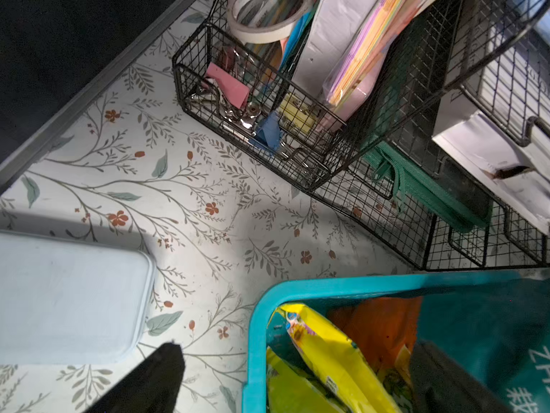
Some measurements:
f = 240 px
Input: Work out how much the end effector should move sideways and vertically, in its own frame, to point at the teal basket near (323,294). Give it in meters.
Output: Right by 0.025m, down by 0.054m.
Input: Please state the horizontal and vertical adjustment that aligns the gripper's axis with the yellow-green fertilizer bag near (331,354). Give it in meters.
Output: Right by 0.028m, down by 0.080m.
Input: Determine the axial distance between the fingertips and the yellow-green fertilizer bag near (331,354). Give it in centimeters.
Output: Roughly 5.6cm.
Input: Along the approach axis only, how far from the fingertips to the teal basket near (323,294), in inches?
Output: Roughly 3.4in.
